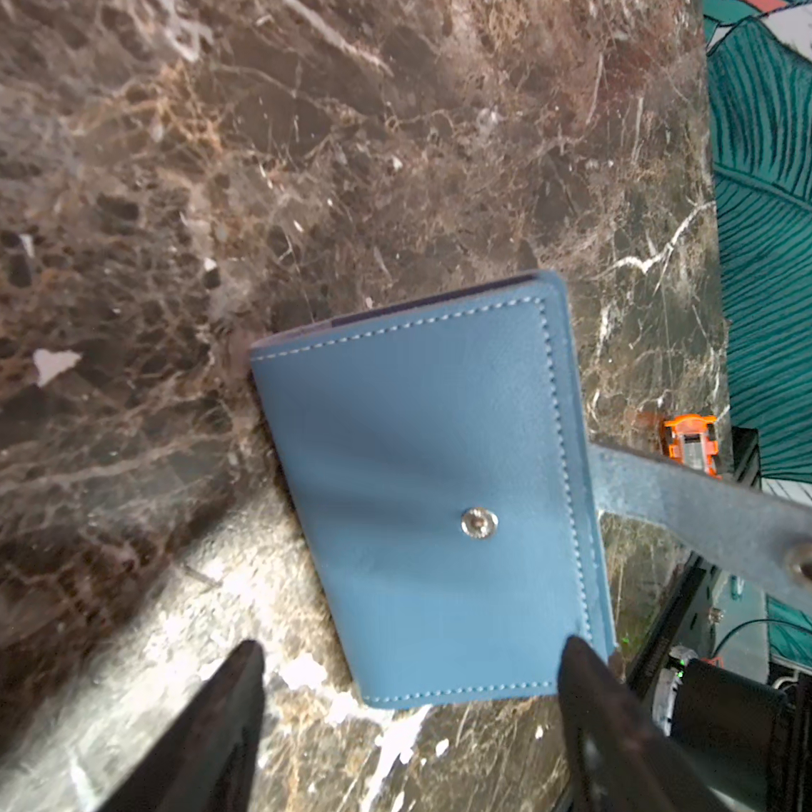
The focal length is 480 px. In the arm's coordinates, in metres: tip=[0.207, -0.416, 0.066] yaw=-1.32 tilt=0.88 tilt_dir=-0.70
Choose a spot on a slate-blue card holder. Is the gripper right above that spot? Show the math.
Slate-blue card holder: at (423, 402)
Spot straight below the gripper: (270, 590)
Gap right in the image ~ 0.018 m
Gap up in the image ~ 0.048 m
Image right, in the arm's axes = (cos(yaw), sin(yaw)) = (cos(-1.32), sin(-1.32)) = (0.248, -0.969)
Image up, in the arm's axes = (-sin(yaw), cos(yaw)) = (0.969, 0.248)
Move = gap right * image right + gap up * image up = 0.018 * (0.248, -0.969) + 0.048 * (0.969, 0.248) = (0.051, -0.006) m
Goal = tip + move = (0.207, -0.416) + (0.051, -0.006) = (0.258, -0.422) m
Length of the move = sqrt(0.051**2 + (-0.006)**2) = 0.051 m
Lined up (within 0.02 m)? 0.051 >= 0.02, so no
